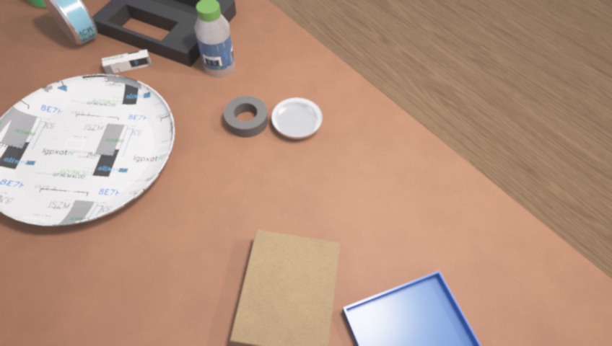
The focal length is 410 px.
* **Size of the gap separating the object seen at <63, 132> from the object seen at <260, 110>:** 0.066m
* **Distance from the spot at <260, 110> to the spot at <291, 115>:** 0.045m
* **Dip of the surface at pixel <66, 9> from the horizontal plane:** 46 degrees
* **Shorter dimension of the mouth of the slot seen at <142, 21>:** 0.047m
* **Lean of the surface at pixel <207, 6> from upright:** 90 degrees
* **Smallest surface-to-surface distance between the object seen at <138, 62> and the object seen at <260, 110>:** 0.155m
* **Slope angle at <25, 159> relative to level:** 0 degrees
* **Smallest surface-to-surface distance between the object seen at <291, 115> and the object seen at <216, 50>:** 0.103m
